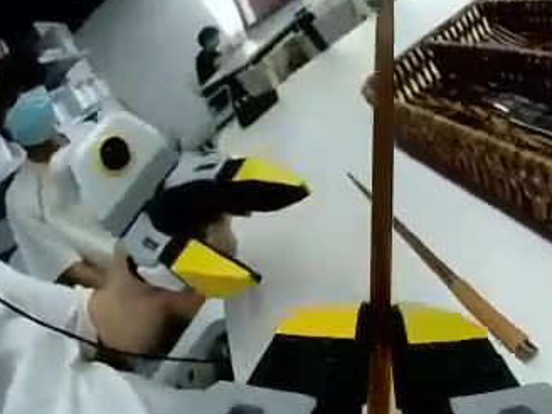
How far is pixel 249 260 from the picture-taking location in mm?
341

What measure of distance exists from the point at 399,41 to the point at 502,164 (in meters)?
0.423

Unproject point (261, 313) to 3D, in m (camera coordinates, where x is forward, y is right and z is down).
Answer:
(0.273, -0.014, 0.083)

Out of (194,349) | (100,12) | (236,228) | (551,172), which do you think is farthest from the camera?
(100,12)

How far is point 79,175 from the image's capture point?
8.49 inches

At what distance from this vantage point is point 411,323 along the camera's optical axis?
0.088m

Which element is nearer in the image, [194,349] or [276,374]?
[276,374]

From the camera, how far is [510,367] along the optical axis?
0.120 meters

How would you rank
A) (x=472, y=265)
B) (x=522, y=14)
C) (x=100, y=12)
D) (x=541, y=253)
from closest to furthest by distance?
(x=541, y=253) < (x=472, y=265) < (x=522, y=14) < (x=100, y=12)

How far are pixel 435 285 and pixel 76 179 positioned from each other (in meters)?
0.233

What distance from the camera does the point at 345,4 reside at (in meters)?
2.298

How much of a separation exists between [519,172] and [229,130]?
0.717m

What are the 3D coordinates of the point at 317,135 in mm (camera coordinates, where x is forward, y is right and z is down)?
(435, 50, -89)

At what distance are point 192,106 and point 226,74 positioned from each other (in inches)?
128.42

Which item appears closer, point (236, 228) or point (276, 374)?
point (276, 374)

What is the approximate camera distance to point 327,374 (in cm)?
7.2

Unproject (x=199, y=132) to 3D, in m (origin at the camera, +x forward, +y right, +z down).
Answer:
(4.011, -0.905, -0.822)

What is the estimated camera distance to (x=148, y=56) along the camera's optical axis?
3.624 metres

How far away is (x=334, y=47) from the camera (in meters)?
0.742

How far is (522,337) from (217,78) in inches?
34.97

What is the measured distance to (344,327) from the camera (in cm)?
9.0

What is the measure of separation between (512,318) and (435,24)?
0.472m

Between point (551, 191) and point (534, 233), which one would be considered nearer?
point (551, 191)
